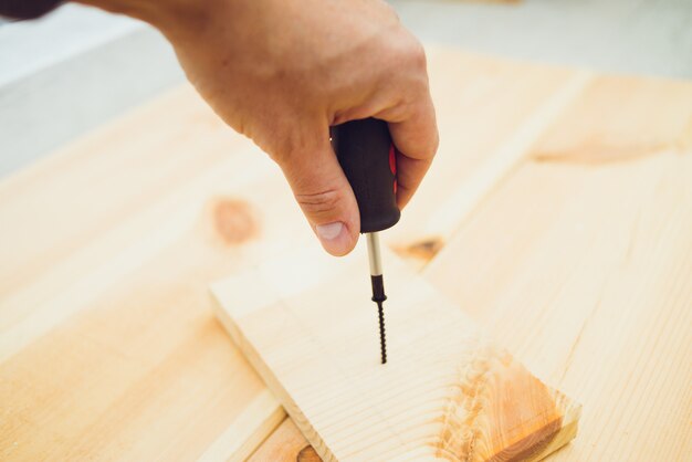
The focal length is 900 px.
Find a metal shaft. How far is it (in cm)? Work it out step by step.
Position in the image: (377, 286)
Opposite edges: (371, 232), (385, 361)
Size in the image = sqrt((385 - 371)^2 + (361 - 232)^2) = 130 px
Physical size ≈ 3.7 cm
Depth = focal length * physical size / size in the image = 900 * 3.7 / 130 = 25.6 cm
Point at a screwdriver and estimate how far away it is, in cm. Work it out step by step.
Position in the image: (371, 191)
Opposite edges: (363, 121), (385, 361)
Size in the image = sqrt((385 - 363)^2 + (361 - 121)^2) = 241 px
Physical size ≈ 6.4 cm
Depth = focal length * physical size / size in the image = 900 * 6.4 / 241 = 23.9 cm
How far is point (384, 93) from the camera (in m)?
0.22
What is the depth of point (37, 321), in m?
0.29
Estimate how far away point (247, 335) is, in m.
0.27
